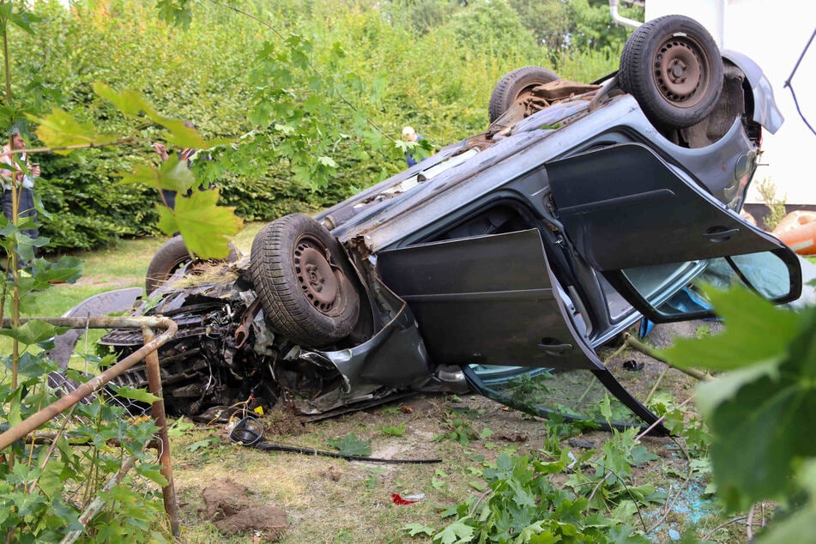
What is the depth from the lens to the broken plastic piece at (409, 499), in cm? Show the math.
Opposite edges: (390, 497), (424, 498)
Physical span parallel to the image plane ≈ 16.2 cm
Span in pixels = √((424 - 390)² + (498 - 497)²) = 34 px
Focal length ≈ 730 px
Distance = focal length · physical span / span in pixels = 730 · 16.2 / 34 = 347.8 cm
